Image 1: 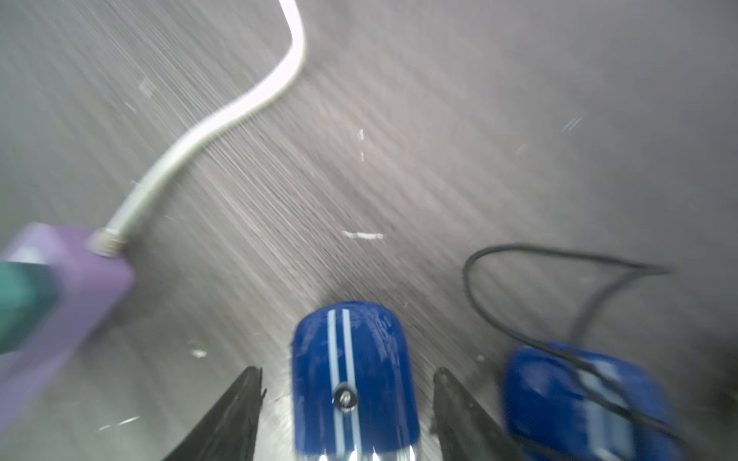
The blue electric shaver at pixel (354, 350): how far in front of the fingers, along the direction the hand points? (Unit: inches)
0.6
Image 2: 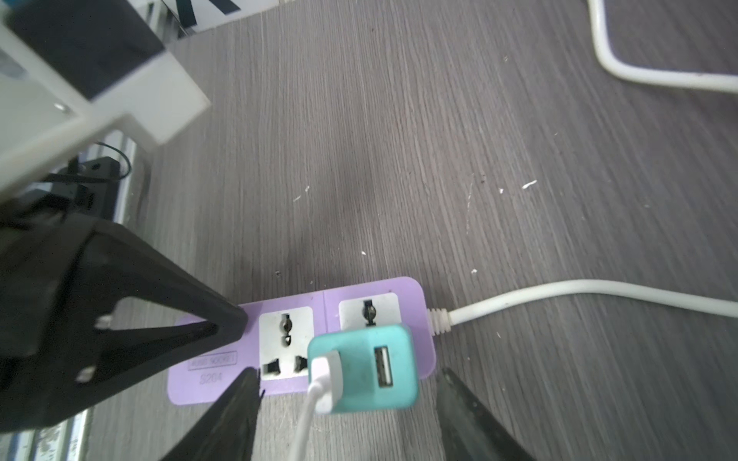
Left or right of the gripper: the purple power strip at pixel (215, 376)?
left
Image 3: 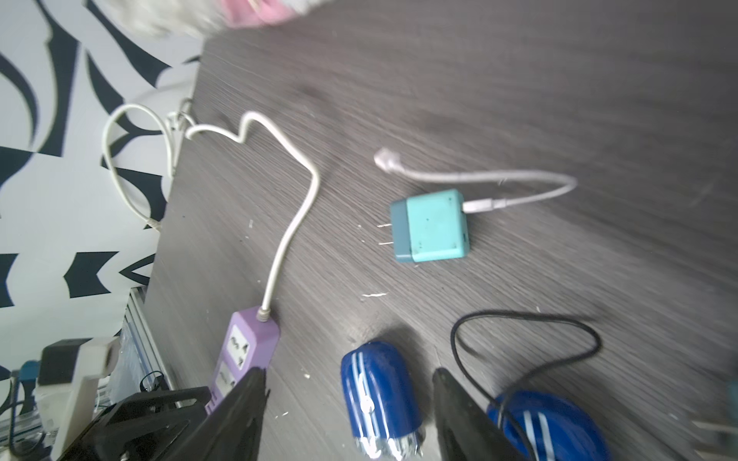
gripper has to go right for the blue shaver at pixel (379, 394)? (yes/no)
yes
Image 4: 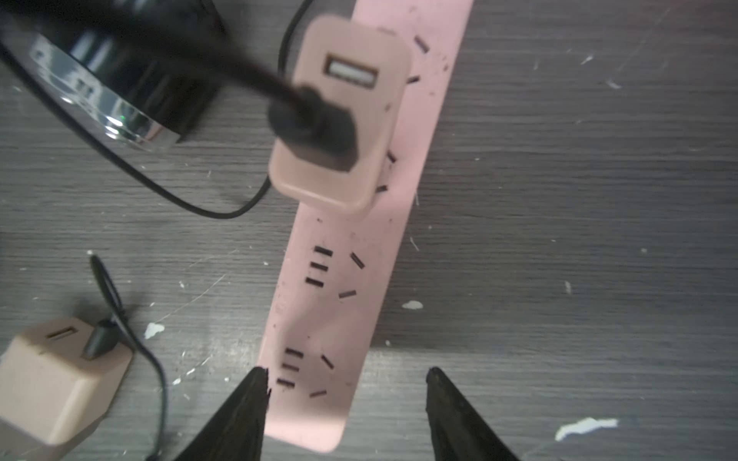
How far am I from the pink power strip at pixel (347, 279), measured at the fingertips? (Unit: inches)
1.4
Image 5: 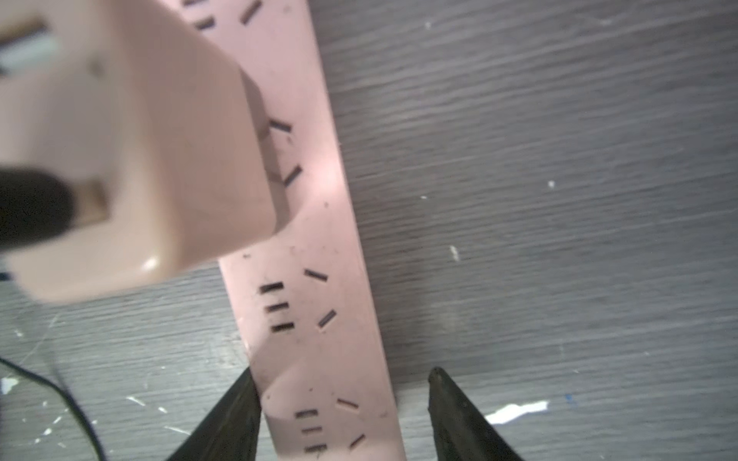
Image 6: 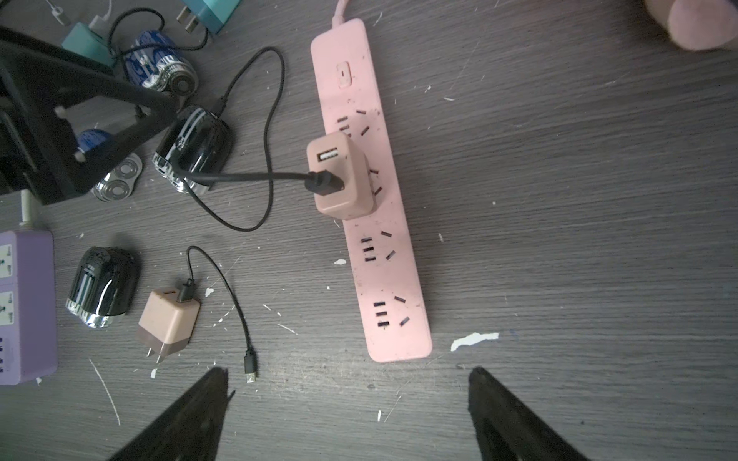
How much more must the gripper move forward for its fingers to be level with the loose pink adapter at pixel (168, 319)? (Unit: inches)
4.4
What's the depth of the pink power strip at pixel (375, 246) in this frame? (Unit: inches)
7.1
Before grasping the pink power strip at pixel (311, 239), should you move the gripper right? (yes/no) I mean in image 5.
no
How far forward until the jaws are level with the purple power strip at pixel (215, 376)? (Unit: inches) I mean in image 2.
1.3
